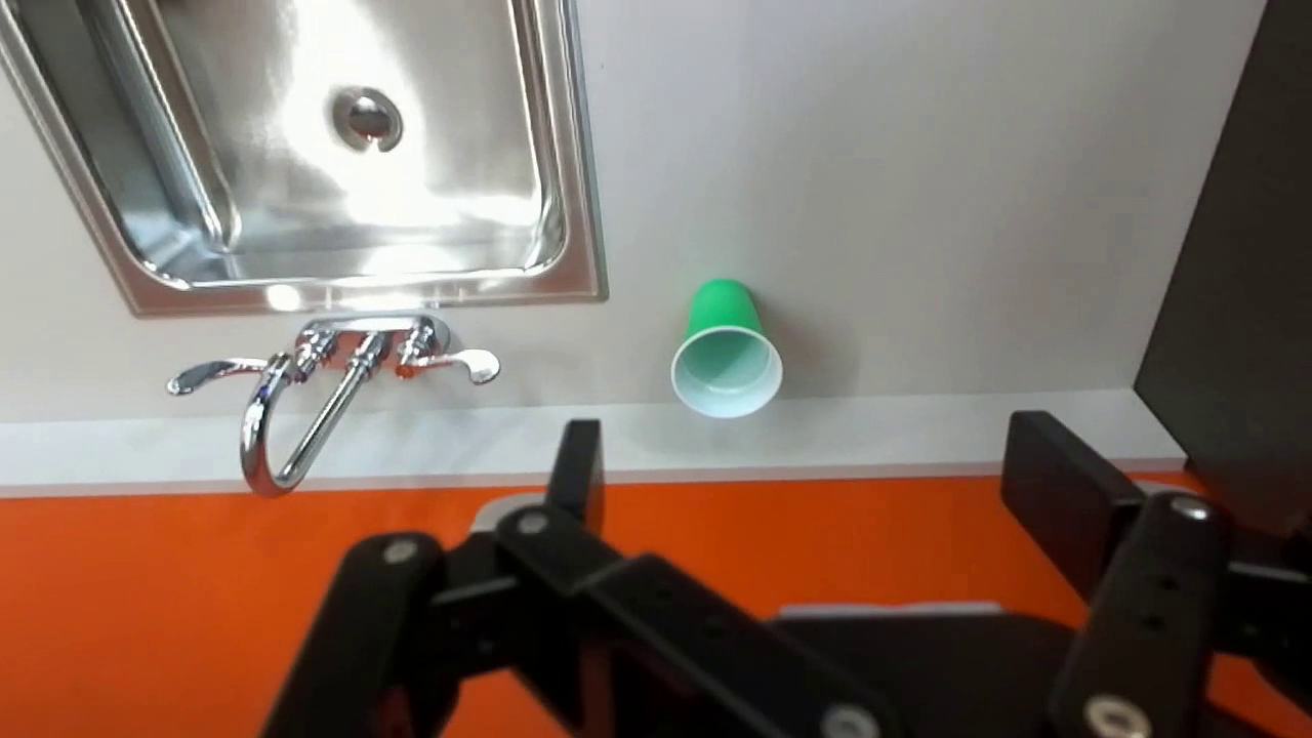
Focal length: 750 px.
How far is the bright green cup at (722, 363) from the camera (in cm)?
68.5
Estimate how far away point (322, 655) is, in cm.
8.6
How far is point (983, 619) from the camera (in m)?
0.093
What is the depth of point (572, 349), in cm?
76.0
